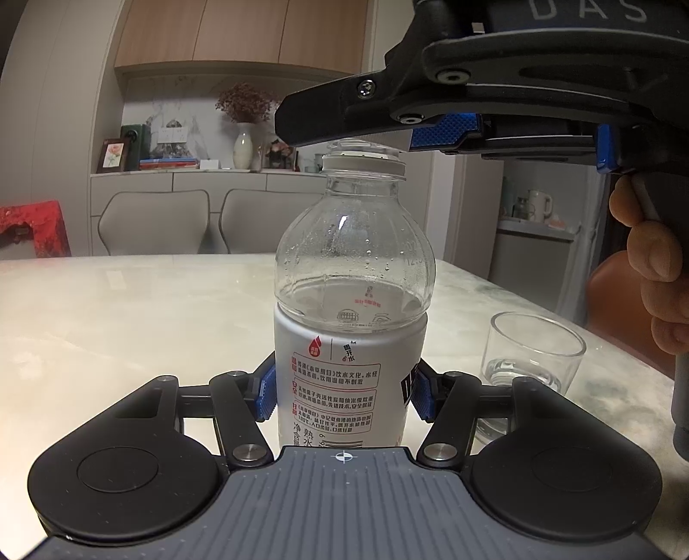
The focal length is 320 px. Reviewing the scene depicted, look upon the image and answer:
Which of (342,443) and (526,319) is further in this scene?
(526,319)

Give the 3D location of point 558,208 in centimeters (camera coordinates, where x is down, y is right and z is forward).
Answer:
(-55.3, 155.5, 195.1)

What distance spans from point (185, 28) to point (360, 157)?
5.434ft

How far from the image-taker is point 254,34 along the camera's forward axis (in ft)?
3.734

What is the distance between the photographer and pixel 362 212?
0.102 meters

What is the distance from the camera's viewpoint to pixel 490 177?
4.453 feet

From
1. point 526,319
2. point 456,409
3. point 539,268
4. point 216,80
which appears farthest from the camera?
point 539,268

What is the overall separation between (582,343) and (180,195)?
124.2 cm

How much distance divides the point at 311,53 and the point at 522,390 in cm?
164.1

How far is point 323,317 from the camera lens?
97 millimetres

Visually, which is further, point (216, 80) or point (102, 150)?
point (216, 80)

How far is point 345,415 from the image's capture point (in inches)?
4.12

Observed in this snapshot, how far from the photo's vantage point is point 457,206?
1.377 m

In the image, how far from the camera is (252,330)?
346 millimetres

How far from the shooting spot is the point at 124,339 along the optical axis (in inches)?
11.10

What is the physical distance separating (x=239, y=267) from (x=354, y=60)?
132.2 centimetres

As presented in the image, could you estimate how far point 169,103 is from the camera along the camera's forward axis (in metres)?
1.315

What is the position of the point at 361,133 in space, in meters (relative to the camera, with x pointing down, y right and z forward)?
(-0.042, 0.005, 0.084)

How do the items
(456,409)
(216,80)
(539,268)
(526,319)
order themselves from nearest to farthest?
(456,409) → (526,319) → (216,80) → (539,268)

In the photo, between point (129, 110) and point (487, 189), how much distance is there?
187.2 cm

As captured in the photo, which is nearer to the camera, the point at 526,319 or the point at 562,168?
the point at 526,319

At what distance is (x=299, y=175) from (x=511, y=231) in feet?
3.897

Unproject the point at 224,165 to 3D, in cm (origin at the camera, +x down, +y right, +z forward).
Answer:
(-61.5, -62.9, 151.9)
